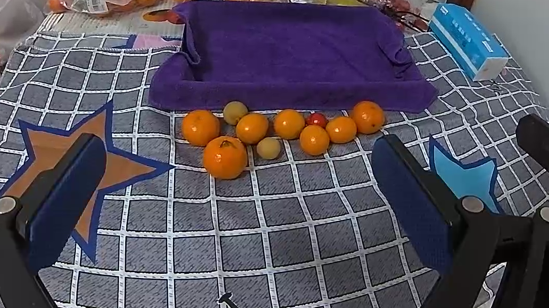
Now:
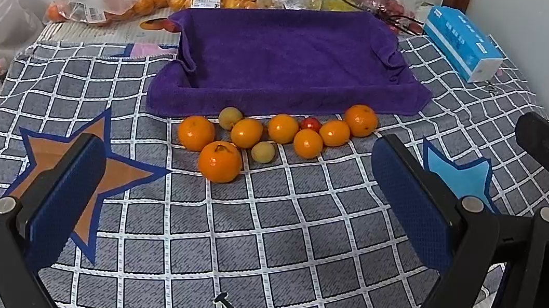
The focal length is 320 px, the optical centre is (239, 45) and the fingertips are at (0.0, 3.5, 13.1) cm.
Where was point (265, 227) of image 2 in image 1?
[270, 226]
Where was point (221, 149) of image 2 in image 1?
[226, 145]
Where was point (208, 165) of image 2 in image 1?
[213, 160]
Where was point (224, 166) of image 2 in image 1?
[229, 162]
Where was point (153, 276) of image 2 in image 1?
[155, 275]
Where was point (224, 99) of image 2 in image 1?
[229, 93]
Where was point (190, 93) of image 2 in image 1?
[194, 86]
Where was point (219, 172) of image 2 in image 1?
[224, 168]
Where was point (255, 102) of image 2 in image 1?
[260, 96]
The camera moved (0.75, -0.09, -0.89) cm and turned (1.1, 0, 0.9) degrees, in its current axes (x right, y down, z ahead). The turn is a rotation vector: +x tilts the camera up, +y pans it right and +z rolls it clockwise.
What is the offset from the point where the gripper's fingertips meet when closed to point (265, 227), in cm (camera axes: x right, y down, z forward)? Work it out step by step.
Match in image 1: (270, 226)
Lens distortion: too large to triangulate
Estimated depth ≈ 25.9 cm
Right of the camera ≈ 2.4 cm
Down from the camera ≈ 16.7 cm
From the fingertips = (right, down, depth) - fingertips = (2.4, 16.7, 25.9) - (0.0, 3.5, 13.1) = (2.4, 13.2, 12.8) cm
Between the fingers? no
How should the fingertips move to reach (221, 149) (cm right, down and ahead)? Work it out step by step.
Match in image 1: (226, 145)
Lens distortion: small
With the camera's turn undone = (226, 145) rotated by (-1.1, 0, -0.9) degrees = (228, 152)
Parallax in x = 228 - 221 = 7 px, too small to triangulate
Estimated depth ≈ 30.1 cm
Right of the camera ≈ -1.7 cm
Down from the camera ≈ 10.2 cm
From the fingertips = (right, down, depth) - fingertips = (-1.7, 10.2, 30.1) - (0.0, 3.5, 13.1) = (-1.7, 6.7, 17.0) cm
Between the fingers? no
